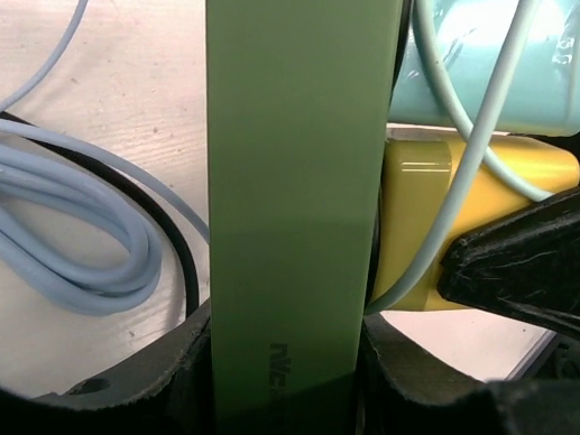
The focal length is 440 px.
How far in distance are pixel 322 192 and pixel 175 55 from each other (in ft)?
0.684

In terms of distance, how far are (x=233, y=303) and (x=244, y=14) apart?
0.049 meters

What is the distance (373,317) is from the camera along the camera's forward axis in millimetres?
108

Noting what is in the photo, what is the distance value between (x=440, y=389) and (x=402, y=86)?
53 mm

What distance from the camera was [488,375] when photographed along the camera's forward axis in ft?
1.304

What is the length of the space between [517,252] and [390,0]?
0.053m

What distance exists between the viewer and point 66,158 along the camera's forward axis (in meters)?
0.208

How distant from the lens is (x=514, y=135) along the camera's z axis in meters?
0.097

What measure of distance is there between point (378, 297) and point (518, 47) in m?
0.057

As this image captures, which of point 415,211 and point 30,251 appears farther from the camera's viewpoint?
point 30,251

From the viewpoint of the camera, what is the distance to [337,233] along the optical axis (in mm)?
77

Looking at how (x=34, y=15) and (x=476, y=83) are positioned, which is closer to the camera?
(x=476, y=83)

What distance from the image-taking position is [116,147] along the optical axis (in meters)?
0.226

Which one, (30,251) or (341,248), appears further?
(30,251)

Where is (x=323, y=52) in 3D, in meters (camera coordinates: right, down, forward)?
(0.005, -0.025, 0.067)

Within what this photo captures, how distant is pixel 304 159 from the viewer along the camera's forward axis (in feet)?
0.237

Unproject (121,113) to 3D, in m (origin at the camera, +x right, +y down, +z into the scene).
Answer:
(-0.086, -0.053, 0.229)

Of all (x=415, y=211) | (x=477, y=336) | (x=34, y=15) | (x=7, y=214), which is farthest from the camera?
(x=477, y=336)

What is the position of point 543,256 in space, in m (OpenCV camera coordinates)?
(0.051, 0.008, 0.084)

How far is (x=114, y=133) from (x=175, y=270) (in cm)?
7.7

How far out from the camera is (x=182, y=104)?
0.249 metres

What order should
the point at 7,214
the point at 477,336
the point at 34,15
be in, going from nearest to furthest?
the point at 7,214
the point at 34,15
the point at 477,336

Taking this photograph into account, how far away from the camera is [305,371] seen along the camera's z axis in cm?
8.7
